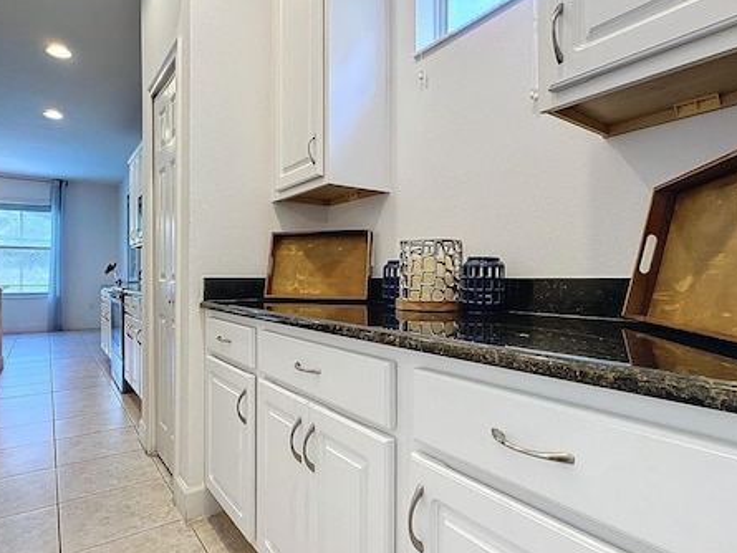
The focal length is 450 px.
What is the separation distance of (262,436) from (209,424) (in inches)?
21.2

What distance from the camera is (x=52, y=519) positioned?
1823mm

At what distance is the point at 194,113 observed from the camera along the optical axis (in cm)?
184

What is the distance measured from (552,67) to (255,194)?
1.35 meters

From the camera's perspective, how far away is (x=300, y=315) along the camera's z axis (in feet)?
4.05

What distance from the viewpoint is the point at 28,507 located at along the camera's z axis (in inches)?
74.9

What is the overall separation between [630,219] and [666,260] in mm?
202

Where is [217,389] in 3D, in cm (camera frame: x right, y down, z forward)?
(-57, 43, 167)

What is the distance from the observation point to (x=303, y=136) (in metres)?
1.78

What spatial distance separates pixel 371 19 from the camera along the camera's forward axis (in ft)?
5.85

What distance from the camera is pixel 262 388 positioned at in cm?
135

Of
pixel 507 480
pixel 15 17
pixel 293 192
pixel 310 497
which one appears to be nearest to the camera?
pixel 507 480

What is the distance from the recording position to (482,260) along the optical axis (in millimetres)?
1351

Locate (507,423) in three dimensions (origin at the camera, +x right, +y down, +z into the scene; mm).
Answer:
(200, 213, 671)

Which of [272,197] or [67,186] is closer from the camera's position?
[272,197]

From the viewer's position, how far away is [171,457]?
2.16 m

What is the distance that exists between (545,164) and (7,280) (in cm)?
887

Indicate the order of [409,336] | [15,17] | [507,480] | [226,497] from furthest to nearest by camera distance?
[15,17], [226,497], [409,336], [507,480]

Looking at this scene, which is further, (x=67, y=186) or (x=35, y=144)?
(x=67, y=186)

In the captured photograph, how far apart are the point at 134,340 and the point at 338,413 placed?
272 cm

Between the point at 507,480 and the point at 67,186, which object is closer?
the point at 507,480

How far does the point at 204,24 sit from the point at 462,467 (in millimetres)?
1956

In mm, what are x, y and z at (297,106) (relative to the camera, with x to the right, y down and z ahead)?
(-294, -688, 1827)
